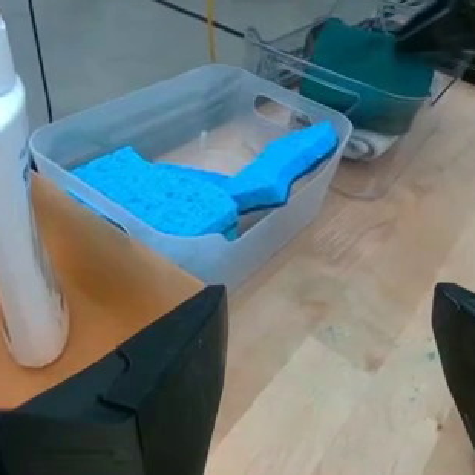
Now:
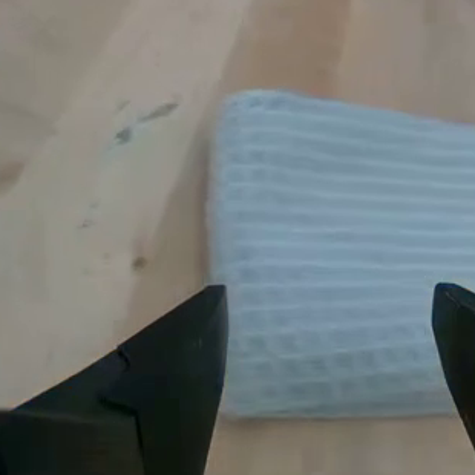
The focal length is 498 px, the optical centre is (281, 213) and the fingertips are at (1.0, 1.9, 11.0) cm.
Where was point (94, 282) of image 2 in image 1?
[416, 432]
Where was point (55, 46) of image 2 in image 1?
[396, 300]
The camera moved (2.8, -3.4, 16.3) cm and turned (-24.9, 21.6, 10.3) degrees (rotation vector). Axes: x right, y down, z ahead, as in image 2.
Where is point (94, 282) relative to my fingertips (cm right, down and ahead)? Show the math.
Match in image 1: (416, 432)
Lens distortion: small
With the camera's turn undone = (416, 432) rotated by (24.9, -21.6, -10.3) degrees = (234, 190)
Disparity in x = 234 - 94 = 140 px
Pixels from centre = 234 - 281 = -47 px
Depth = (focal length · move right - pixels from centre · move ahead) / disparity = (498 · 2.8 - (-47) · 16.3) / 140 = (1394.4 - (-766.1)) / 140 = 2160.5 / 140 = 15.4 cm
Right of the camera = (x - centre x) · depth / focal length = (94 - 281) · 15.4 / 498 = -5.8 cm
Down from the camera = (y - centre y) · depth / focal length = (282 - 213) · 15.4 / 498 = 2.1 cm
From the fingertips = (right, down, depth) - fingertips = (-5.8, 2.1, 15.4) - (1.0, 1.9, 11.0) = (-6.8, 0.2, 4.4) cm
If I closed now, would that point be between the fingertips? no
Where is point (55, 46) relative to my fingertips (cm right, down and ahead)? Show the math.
Match in image 1: (396, 300)
Lens distortion: small
With the camera's turn undone = (396, 300) rotated by (24.9, -21.6, -10.3) degrees = (198, 73)
Disparity in x = 198 - 55 = 143 px
Pixels from centre = 198 - 281 = -83 px
Depth = (focal length · move right - pixels from centre · move ahead) / disparity = (498 · 2.8 - (-83) · 16.3) / 143 = (1394.4 - (-1352.9)) / 143 = 2747.3 / 143 = 19.2 cm
Right of the camera = (x - centre x) · depth / focal length = (55 - 281) · 19.2 / 498 = -8.7 cm
Down from the camera = (y - centre y) · depth / focal length = (46 - 213) · 19.2 / 498 = -6.4 cm
From the fingertips = (right, down, depth) - fingertips = (-8.7, -6.4, 19.2) - (1.0, 1.9, 11.0) = (-9.7, -8.3, 8.2) cm
If I closed now, would that point be between the fingertips? no
